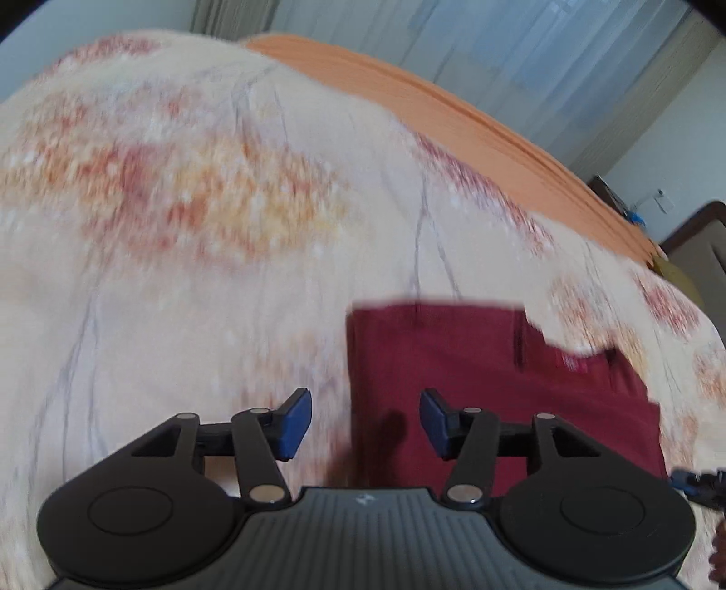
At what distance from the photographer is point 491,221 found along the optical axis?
1.066 ft

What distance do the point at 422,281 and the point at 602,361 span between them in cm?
24.7

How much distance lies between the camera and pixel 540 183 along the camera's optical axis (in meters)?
0.817

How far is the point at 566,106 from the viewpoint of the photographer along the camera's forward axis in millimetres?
1685

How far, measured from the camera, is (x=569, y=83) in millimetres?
1546

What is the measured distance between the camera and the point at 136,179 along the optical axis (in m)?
0.170

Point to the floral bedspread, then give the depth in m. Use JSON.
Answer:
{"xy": [182, 272], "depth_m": 0.170}

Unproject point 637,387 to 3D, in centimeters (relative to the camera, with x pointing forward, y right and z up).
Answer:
(31.5, 33.3, -9.6)

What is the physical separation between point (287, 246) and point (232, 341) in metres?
0.075

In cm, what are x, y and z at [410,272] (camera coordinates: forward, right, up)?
(25.9, 3.1, 3.0)

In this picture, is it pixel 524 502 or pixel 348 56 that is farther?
pixel 348 56

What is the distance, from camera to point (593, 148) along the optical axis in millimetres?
1881

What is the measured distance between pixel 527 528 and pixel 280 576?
44mm

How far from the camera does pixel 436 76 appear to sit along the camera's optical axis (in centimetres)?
169.6

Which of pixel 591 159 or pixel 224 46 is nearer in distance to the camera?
pixel 224 46

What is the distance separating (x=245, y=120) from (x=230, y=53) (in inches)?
5.61

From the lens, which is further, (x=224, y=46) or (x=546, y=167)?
(x=546, y=167)

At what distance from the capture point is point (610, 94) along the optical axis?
59.13 inches
